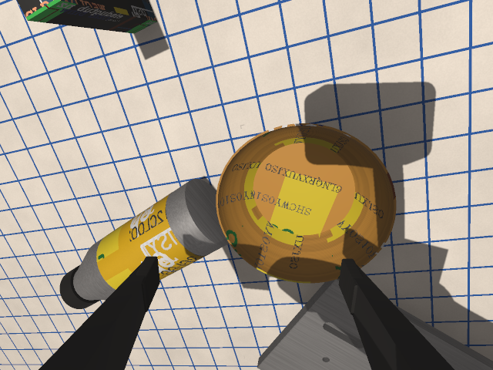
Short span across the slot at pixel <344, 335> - 0.8 cm
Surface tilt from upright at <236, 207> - 32 degrees
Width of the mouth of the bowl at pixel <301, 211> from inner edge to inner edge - 9.0 cm
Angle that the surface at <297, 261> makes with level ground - 60 degrees
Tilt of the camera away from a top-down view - 25 degrees
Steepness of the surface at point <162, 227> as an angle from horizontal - 29 degrees
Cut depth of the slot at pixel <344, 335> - 0.6 cm
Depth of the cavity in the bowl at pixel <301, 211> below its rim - 2.6 cm
